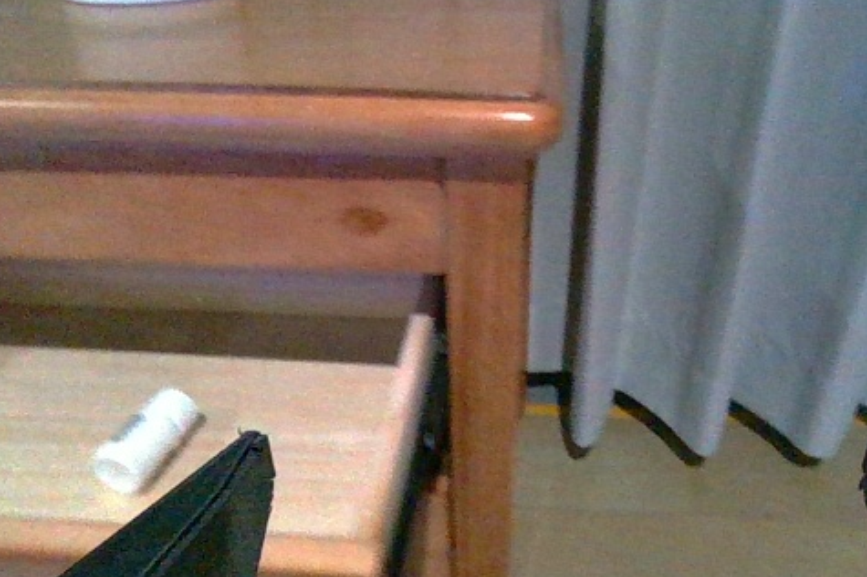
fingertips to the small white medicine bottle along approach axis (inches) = 8.5
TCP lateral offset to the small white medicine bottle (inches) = left by 7.7
